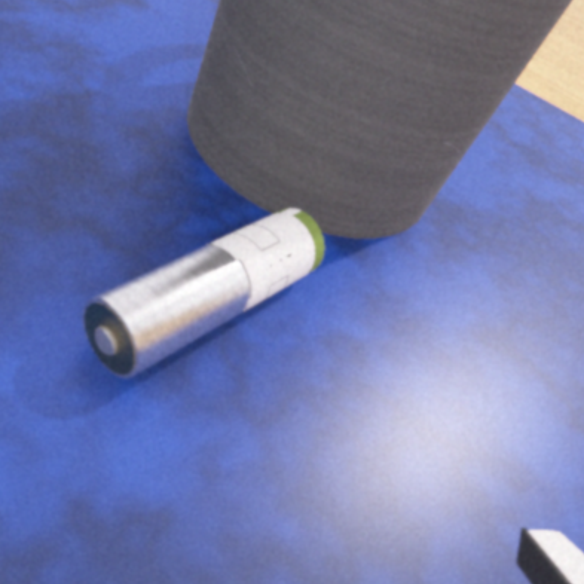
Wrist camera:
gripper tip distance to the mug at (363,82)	5 in.
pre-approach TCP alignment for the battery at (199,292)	Left 0 in / up 1 in.
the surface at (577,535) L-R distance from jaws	Right 3 in.
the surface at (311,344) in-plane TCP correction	Right 1 in / up 0 in.
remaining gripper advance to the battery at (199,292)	2 in.
